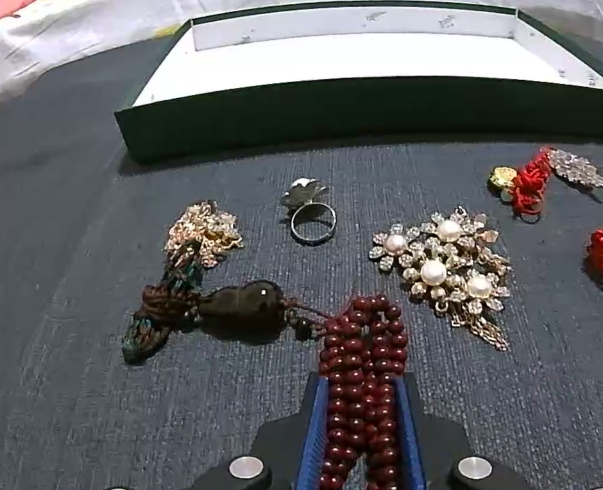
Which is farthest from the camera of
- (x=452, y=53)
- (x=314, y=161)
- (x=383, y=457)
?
(x=452, y=53)

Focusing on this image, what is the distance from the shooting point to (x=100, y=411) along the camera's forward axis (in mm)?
127

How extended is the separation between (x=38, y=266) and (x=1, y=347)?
4.6cm

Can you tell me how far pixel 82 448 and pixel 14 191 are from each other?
199 mm

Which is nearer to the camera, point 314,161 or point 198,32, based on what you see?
point 314,161

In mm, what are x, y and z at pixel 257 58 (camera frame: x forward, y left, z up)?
(340, 41, 158)

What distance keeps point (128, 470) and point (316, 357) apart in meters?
0.072

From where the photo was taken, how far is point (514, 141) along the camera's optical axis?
0.222m

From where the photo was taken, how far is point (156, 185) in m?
0.216

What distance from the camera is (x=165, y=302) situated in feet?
0.481

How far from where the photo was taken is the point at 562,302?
0.460 feet

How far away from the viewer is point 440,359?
130 millimetres

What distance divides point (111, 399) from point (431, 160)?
0.182 m

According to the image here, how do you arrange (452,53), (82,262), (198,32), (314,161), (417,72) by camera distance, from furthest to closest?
(198,32) → (452,53) → (417,72) → (314,161) → (82,262)

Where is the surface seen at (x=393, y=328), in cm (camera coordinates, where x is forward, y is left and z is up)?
(12.9, -2.8, -2.6)

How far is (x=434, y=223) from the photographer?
163 millimetres

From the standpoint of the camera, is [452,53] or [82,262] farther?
[452,53]

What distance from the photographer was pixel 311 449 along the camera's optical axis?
0.083 meters

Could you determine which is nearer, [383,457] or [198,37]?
[383,457]

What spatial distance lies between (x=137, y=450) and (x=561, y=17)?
2.358 feet

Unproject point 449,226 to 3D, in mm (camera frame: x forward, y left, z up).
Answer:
(155, -55, 7)

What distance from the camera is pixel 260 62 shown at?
33.2cm

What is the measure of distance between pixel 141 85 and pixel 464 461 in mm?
273
